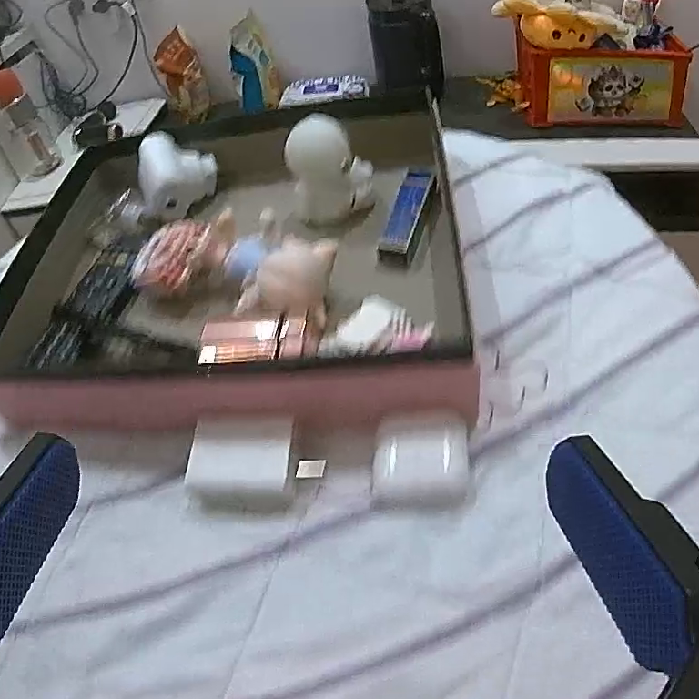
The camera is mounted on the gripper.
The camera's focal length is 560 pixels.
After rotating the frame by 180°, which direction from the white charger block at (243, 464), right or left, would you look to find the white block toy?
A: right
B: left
B
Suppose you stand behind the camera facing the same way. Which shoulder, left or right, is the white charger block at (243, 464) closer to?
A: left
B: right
A
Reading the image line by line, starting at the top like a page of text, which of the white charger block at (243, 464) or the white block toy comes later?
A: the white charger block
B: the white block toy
A
